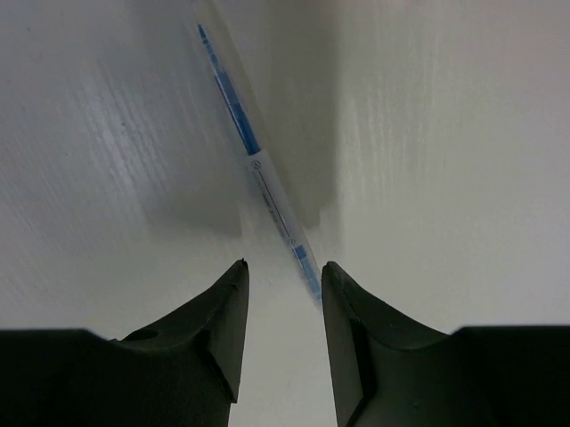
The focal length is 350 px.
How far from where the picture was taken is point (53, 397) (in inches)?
1.23

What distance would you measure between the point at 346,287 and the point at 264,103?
0.07m

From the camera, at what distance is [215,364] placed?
79mm

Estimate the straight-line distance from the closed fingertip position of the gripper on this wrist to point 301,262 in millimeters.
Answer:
26

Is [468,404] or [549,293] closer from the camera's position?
[468,404]

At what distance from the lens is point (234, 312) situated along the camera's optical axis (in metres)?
0.11

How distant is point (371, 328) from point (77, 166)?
128 millimetres

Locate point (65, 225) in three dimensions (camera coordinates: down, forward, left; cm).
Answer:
(0.3, 15.1, 9.8)

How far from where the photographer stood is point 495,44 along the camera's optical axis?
0.13 m

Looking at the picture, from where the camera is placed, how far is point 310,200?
0.16 meters

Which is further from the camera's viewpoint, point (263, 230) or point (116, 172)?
point (263, 230)

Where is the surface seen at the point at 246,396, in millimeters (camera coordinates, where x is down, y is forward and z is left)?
(116, 227, 29)

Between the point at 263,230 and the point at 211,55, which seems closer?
the point at 211,55

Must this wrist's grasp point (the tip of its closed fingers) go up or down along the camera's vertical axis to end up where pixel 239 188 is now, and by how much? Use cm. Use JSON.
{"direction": "up", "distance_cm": 3.4}

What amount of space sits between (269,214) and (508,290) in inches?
5.82

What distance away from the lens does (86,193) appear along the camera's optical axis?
0.473 feet

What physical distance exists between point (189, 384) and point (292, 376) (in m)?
0.18

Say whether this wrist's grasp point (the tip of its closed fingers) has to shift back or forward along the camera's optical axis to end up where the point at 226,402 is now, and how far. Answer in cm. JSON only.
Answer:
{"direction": "back", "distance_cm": 5.4}

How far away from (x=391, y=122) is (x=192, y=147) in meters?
0.08

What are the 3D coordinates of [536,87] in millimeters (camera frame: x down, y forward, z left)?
(-53, 139, -99)

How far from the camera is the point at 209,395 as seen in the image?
7.5 centimetres

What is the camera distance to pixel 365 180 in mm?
154

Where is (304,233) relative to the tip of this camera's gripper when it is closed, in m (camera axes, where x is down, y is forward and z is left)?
(-0.014, 0.016, -0.009)

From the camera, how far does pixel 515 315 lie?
0.21 meters

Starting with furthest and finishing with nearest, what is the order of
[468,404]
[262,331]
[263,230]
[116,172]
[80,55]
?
[262,331] > [263,230] > [116,172] > [80,55] > [468,404]

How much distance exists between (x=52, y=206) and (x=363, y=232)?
0.451ft

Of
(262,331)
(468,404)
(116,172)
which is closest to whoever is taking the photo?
(468,404)
